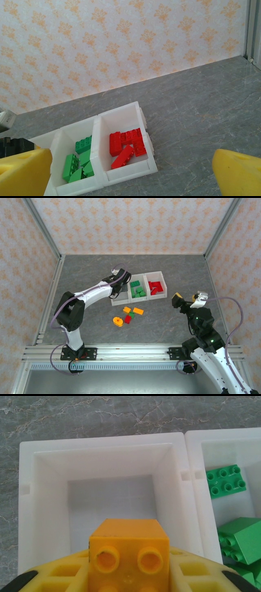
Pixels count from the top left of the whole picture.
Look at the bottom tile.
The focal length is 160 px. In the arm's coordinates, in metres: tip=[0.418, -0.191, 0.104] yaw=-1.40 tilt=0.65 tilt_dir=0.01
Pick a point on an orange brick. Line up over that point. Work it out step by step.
Orange brick: pixel (128, 545)
Going straight down, the gripper lands at: (130, 554)
Offset right in the picture ≈ -0.005 m
Offset up in the picture ≈ 0.009 m
Picture right, in the arm's axes = (cos(yaw), sin(yaw)) = (cos(-1.40), sin(-1.40)) = (0.170, -0.985)
Picture up, in the arm's axes = (-sin(yaw), cos(yaw)) = (0.985, 0.170)
Move = offset right × picture right + offset up × picture up = -0.005 × (0.170, -0.985) + 0.009 × (0.985, 0.170) = (0.008, 0.006) m
Target = tip + move = (0.418, -0.191) + (0.008, 0.006) = (0.426, -0.185) m
Length of the move = √(0.008² + 0.006²) = 0.010 m
Lined up already (within 0.02 m)? 0.010 < 0.02, so yes
